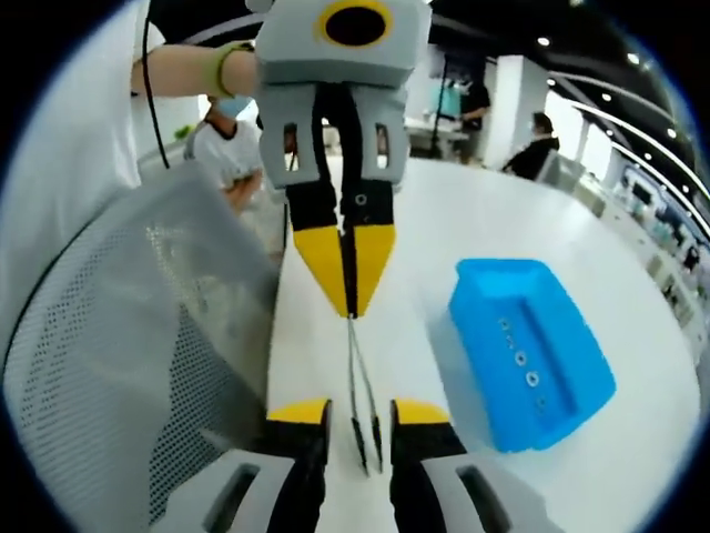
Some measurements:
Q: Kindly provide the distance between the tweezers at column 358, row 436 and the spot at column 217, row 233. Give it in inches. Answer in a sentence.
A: My estimate is 8 inches.
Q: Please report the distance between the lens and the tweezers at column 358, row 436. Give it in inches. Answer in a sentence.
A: Its depth is about 5 inches.
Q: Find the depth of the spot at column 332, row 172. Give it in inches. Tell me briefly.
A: Close to 20 inches.
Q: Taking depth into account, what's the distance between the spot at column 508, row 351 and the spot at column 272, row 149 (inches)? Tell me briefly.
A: Around 7 inches.
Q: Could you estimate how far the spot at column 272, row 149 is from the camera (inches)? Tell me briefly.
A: Close to 4 inches.
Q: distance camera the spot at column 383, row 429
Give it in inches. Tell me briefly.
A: Close to 6 inches.
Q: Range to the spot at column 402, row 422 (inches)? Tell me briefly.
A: Depth: 3 inches.
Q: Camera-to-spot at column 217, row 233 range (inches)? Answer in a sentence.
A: I'd estimate 7 inches.
